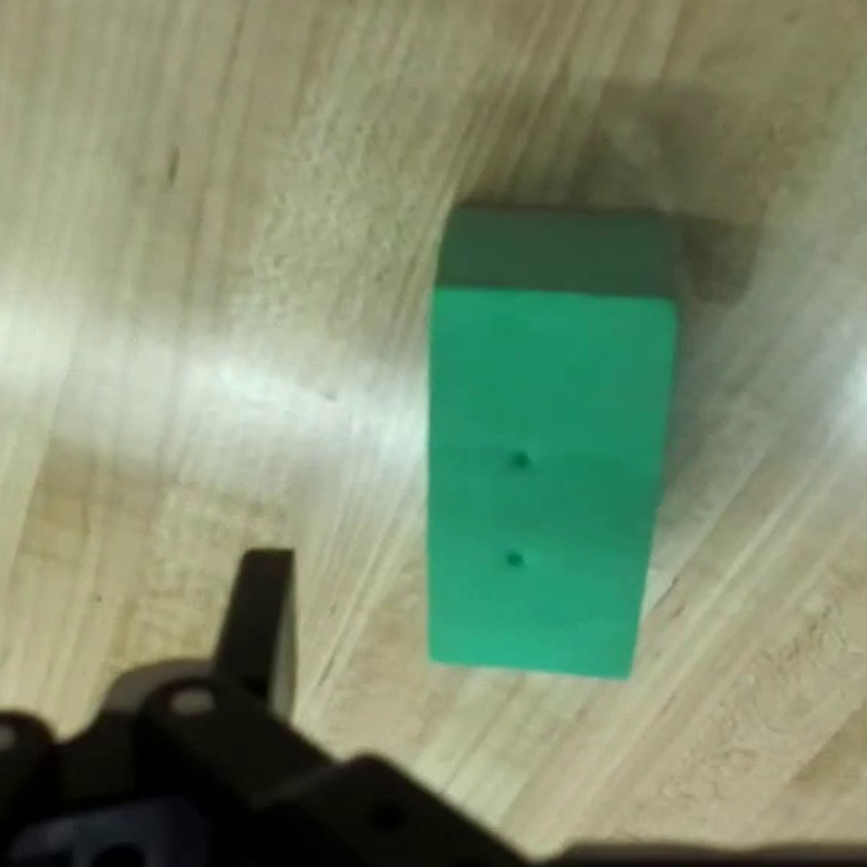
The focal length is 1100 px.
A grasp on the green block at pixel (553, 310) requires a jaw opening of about 37 millimeters.
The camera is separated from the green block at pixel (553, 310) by 165 millimeters.
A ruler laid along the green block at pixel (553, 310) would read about 81 millimeters.
